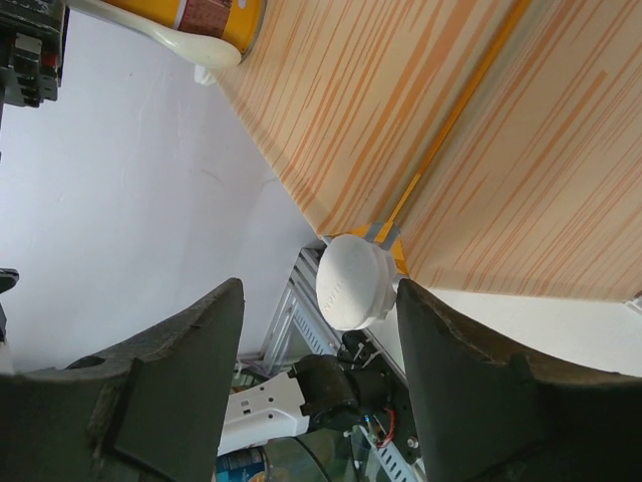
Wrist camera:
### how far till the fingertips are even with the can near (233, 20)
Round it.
Along where the gripper points, the separation between its tips and the can near (233, 20) is 18 centimetres.

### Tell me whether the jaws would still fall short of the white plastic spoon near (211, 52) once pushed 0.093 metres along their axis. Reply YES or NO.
YES

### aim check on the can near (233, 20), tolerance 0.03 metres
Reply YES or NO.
NO

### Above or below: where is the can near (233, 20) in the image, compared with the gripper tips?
The can near (233, 20) appears above the gripper tips in the image.

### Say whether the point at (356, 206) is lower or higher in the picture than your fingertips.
The point at (356, 206) is higher in the picture.

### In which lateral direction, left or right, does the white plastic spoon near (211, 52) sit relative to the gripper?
From the hand's current position, the white plastic spoon near (211, 52) is to the left.

